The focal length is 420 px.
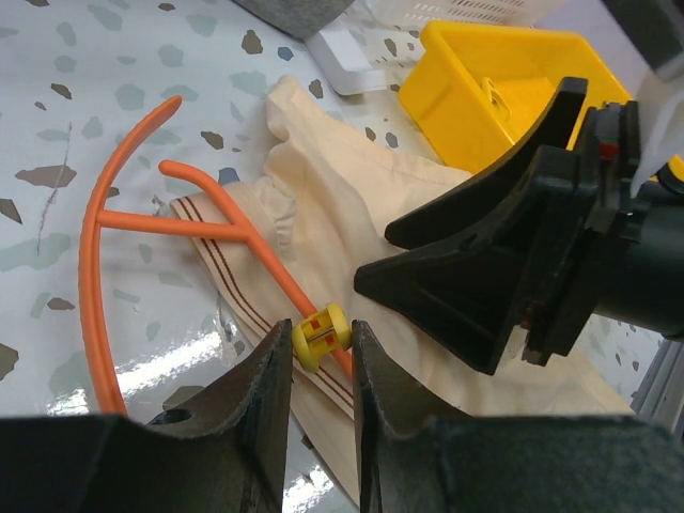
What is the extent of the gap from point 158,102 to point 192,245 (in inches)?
3.48

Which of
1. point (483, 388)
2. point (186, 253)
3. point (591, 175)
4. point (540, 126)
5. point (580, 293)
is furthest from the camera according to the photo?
point (483, 388)

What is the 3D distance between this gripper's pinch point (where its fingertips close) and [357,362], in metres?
0.040

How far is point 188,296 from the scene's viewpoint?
7.30 inches

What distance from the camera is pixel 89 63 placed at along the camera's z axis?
21.2 centimetres

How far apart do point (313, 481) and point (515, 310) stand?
11.1 cm

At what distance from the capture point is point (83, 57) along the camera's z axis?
0.698 feet

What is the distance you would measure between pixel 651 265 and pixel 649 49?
71 millimetres

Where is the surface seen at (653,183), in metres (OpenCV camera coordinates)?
(0.113, -0.028, 0.152)

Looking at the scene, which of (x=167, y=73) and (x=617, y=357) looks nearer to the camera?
(x=167, y=73)

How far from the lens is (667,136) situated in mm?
117

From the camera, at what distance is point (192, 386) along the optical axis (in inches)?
6.68

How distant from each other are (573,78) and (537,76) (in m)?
0.437

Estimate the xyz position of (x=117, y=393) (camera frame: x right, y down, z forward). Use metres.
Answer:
(-0.077, 0.044, 0.136)

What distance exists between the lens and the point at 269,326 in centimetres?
19.7

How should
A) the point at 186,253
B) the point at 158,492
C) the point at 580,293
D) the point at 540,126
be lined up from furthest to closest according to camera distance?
the point at 186,253
the point at 540,126
the point at 580,293
the point at 158,492

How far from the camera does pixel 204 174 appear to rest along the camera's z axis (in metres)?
0.177

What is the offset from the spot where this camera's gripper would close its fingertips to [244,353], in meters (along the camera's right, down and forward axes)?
(-0.039, 0.017, 0.038)

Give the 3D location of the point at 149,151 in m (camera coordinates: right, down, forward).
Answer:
(-0.100, -0.055, 0.208)

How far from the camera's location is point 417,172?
30.8 centimetres

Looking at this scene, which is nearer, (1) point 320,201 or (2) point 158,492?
(2) point 158,492

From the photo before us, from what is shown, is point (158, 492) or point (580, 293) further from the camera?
point (580, 293)

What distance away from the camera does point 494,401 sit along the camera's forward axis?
0.225 meters

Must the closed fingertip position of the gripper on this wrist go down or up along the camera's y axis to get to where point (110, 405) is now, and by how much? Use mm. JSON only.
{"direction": "down", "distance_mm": 23}

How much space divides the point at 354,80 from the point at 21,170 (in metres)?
0.207

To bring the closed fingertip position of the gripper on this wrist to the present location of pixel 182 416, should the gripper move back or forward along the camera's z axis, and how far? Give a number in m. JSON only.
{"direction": "back", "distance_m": 0.077}

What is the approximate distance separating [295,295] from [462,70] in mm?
216
